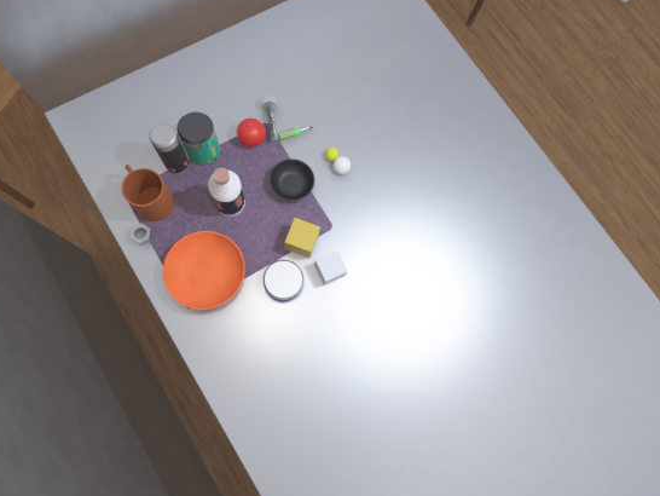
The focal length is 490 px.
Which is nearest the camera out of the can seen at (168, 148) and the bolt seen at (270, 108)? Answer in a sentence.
The can is closest.
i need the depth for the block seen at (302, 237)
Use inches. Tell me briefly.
39.8in or so.
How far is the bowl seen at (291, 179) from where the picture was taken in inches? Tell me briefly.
Around 43.2in.
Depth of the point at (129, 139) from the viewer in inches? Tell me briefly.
Looks like 43.1in.
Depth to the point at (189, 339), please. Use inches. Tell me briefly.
Roughly 39.3in.
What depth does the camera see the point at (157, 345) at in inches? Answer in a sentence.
The camera is 70.9in from the point at (157, 345).
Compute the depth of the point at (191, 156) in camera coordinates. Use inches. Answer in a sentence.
The camera is 41.6in from the point at (191, 156).
